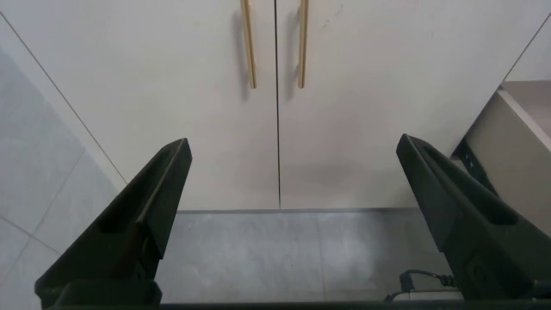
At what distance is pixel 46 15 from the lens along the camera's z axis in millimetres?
378

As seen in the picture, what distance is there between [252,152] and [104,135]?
0.29m

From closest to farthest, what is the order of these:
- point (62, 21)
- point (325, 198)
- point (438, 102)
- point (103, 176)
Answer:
point (62, 21) → point (438, 102) → point (103, 176) → point (325, 198)

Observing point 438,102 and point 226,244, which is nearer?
point 438,102

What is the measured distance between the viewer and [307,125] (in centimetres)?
55.1

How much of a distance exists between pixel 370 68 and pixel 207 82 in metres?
0.27

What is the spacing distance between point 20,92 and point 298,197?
595 mm

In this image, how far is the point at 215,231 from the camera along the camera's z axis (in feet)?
2.78

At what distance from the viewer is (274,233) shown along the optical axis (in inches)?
33.39

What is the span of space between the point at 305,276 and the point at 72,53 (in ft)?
2.33

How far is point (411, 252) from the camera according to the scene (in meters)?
0.82

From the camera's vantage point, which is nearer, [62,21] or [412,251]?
[62,21]

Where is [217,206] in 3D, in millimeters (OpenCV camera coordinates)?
(-151, 132, 763)

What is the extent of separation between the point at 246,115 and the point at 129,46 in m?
0.21

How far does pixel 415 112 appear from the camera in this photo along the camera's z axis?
53.7 cm

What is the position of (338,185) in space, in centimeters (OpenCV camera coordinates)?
(16.4, 7.2, 71.5)

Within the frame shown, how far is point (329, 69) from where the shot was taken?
0.46 m

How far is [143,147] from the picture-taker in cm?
57.8

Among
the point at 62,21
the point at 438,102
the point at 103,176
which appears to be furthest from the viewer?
the point at 103,176

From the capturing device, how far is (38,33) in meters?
0.40

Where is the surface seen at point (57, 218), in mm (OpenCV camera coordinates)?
(-410, 117, 535)

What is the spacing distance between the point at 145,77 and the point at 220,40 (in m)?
0.14

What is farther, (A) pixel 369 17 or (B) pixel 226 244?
(B) pixel 226 244
